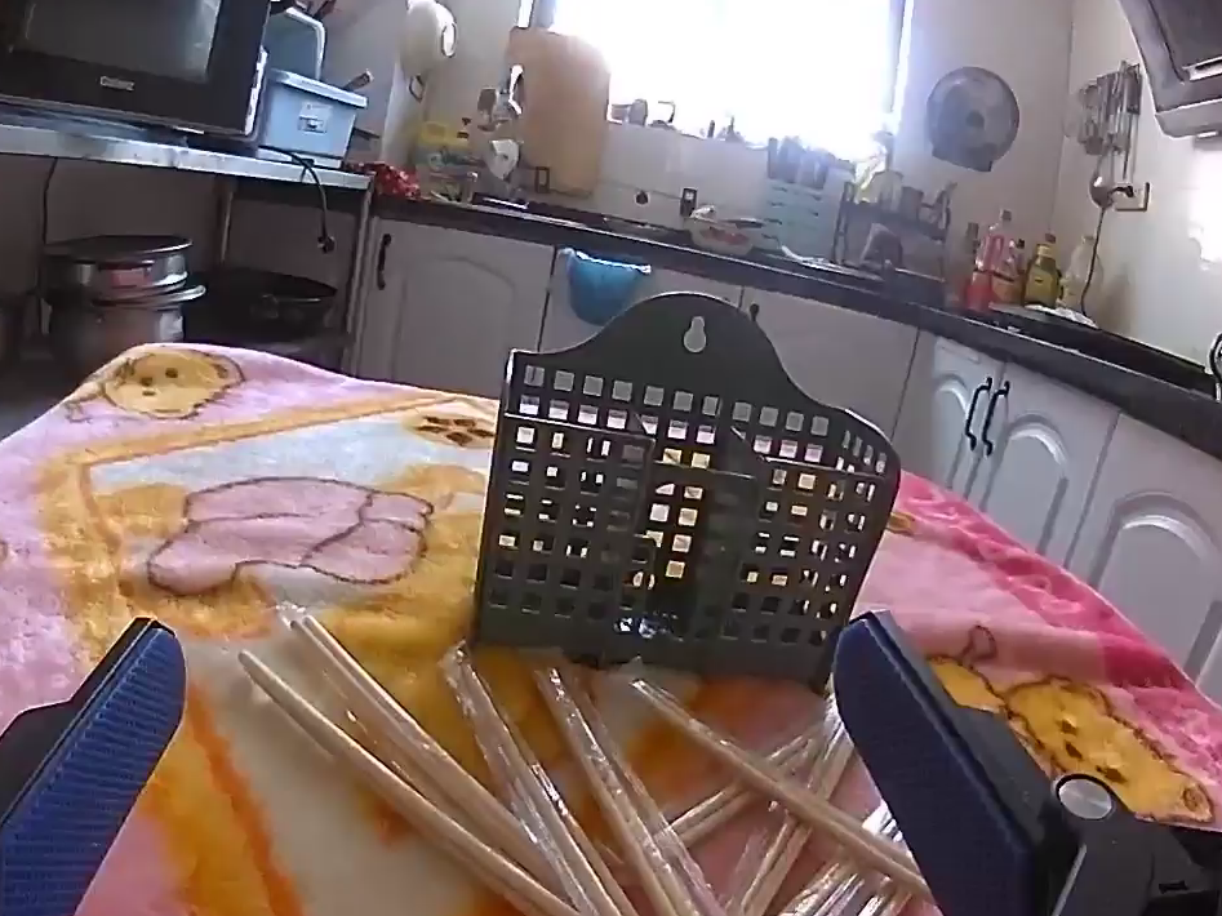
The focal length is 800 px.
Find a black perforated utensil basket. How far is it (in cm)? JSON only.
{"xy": [680, 510], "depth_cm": 33.2}
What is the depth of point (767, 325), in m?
1.628
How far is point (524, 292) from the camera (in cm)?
171.5
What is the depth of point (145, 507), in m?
0.411
